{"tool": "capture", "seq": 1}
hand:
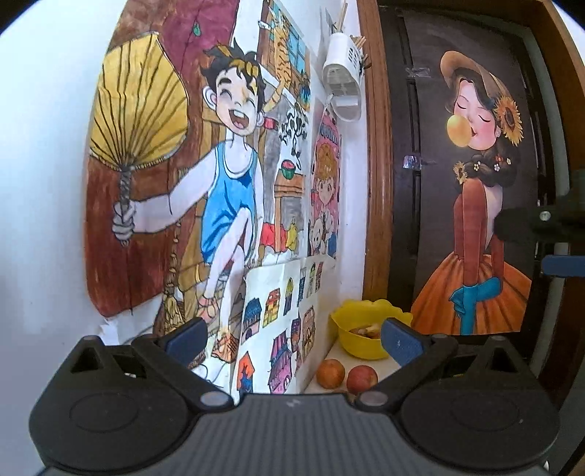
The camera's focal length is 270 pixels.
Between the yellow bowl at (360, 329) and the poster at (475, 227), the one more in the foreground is the yellow bowl.
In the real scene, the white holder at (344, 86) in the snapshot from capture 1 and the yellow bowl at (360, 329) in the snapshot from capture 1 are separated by 571 millimeters, point to point.
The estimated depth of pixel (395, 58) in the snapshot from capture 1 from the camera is 870 millimeters.
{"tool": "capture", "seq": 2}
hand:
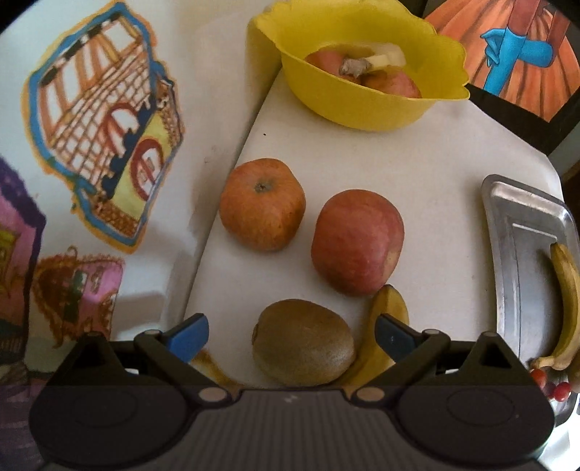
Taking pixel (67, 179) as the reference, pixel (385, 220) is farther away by 93 millimeters.
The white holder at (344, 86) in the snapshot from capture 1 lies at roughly 521 millimeters from the camera.
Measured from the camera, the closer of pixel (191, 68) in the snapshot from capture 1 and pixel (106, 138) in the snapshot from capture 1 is pixel (106, 138) in the snapshot from capture 1.
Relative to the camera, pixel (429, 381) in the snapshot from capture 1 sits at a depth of 65 millimeters.
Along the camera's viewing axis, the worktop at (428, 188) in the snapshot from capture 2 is 246 millimeters out.
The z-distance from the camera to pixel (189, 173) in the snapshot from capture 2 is 161 millimeters.
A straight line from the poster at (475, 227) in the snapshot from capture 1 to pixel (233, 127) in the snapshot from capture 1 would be 1025 millimeters long.
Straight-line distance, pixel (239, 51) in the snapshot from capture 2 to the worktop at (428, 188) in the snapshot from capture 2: 223 millimeters.
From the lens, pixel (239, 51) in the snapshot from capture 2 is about 179 millimeters away.
